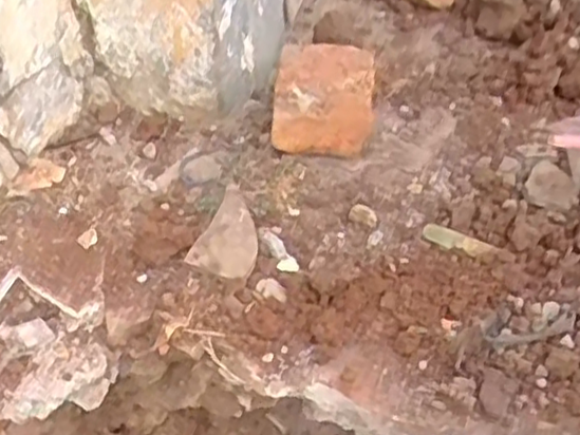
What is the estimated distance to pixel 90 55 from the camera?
55.7 cm

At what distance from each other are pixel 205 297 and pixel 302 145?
0.451ft

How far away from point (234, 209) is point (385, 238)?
0.309ft

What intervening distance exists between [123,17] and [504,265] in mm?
306

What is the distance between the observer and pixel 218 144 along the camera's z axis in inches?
21.19

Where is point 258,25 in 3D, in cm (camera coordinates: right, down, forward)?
(-2.4, -14.4, 57.3)

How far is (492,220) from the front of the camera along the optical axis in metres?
0.47

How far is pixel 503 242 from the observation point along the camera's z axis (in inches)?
17.92

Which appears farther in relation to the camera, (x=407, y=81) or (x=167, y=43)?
(x=407, y=81)

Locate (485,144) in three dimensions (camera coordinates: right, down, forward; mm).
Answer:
(136, -51, 527)

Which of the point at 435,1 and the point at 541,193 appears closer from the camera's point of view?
the point at 541,193

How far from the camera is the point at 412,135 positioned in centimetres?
54.5

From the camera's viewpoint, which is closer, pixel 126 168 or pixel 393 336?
pixel 393 336

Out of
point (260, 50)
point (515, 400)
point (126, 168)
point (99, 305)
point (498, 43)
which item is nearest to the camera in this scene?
point (515, 400)

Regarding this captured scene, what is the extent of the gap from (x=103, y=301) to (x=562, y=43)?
0.41 meters

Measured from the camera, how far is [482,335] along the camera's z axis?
0.39 m

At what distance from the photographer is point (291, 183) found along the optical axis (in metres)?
0.50

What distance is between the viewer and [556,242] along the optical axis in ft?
1.48

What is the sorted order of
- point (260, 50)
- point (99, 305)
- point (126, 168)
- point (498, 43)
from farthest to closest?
point (498, 43) > point (260, 50) > point (126, 168) > point (99, 305)

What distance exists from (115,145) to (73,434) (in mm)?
198

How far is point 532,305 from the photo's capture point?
1.386ft

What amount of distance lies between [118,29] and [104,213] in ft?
0.46

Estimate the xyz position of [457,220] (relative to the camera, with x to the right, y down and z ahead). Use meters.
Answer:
(0.104, 0.002, 0.470)
